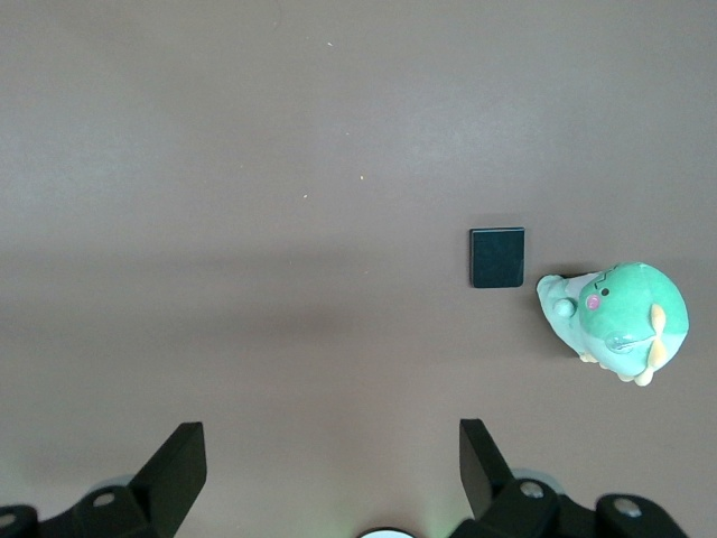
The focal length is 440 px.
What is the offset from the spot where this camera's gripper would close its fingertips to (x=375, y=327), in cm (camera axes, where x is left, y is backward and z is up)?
(-3.2, -47.4, -2.4)

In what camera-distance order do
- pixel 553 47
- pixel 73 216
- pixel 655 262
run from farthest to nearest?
pixel 73 216, pixel 655 262, pixel 553 47

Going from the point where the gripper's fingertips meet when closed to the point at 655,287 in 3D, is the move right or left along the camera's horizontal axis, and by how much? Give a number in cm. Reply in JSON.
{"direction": "right", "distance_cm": 31.4}

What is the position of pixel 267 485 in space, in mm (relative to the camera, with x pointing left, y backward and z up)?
(154, -703, -351)

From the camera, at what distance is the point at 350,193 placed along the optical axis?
0.603 meters

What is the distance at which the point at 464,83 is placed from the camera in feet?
1.854

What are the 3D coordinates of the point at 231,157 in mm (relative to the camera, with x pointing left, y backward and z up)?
(181, -602, 158)

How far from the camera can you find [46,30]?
1.916ft

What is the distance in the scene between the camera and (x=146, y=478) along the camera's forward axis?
0.372ft

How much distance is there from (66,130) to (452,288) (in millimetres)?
592

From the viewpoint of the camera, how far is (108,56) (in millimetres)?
585

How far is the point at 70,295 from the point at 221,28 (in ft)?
1.482

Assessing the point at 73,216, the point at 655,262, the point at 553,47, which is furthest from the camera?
the point at 73,216

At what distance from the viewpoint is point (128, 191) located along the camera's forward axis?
24.41 inches

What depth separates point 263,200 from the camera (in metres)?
0.611

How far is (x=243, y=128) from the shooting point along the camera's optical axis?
0.593 metres

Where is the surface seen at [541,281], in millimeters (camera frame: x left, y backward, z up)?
(-250, -599, -15)

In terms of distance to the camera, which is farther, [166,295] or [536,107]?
[166,295]

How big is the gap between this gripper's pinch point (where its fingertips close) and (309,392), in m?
0.521

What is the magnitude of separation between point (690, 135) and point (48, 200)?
89.3cm

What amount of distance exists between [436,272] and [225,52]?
1.359ft

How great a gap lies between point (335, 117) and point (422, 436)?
488 millimetres

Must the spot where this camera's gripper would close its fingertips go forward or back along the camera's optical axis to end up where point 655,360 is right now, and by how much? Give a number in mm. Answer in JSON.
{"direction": "forward", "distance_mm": 280}

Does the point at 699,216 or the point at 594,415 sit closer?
the point at 699,216

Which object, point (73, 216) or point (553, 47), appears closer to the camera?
point (553, 47)

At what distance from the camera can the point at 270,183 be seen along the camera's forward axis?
0.606m

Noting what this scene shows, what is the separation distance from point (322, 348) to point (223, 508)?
33.6cm
